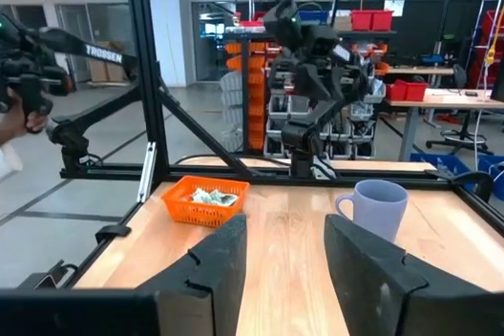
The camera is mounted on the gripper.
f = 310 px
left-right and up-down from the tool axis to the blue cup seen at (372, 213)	right: 0.184 m; down: 0.184 m
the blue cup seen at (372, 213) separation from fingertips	0.443 m
